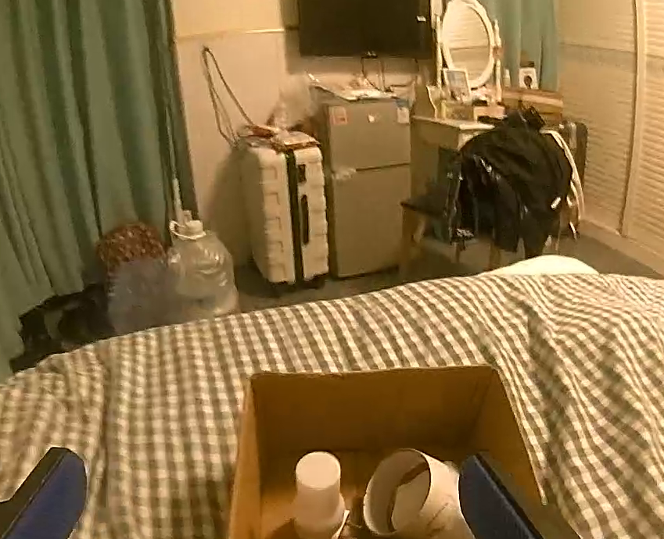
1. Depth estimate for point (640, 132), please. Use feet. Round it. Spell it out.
Seven feet
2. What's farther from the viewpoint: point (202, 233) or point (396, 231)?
Point (396, 231)
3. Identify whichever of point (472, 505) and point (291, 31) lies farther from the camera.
Point (291, 31)
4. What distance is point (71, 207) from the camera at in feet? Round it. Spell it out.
Seven feet
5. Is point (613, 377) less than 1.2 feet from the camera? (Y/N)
N
